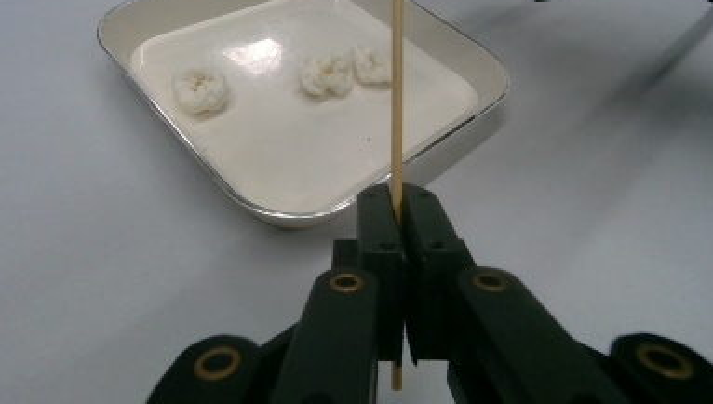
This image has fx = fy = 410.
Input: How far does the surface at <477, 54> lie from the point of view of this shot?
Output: 20.8 cm from the camera.
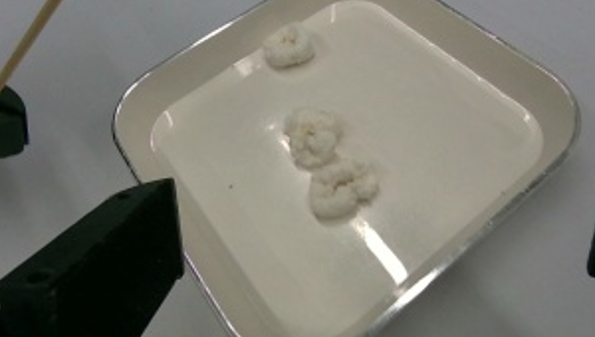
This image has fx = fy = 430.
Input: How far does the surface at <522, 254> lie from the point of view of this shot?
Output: 14.4 cm from the camera.
